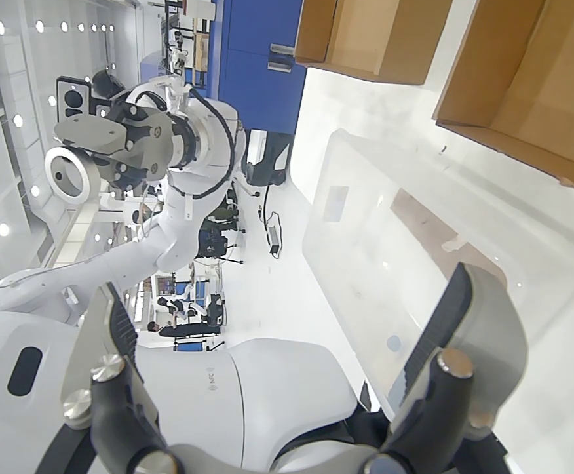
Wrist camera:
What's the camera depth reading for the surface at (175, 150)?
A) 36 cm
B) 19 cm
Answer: A
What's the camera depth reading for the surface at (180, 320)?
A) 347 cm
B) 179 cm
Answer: A
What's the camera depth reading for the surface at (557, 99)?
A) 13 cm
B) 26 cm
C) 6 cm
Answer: B
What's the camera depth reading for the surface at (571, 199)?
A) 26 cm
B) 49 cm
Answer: A
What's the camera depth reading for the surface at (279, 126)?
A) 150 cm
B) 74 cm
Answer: A
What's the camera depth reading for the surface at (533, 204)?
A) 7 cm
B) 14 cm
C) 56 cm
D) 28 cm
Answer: D
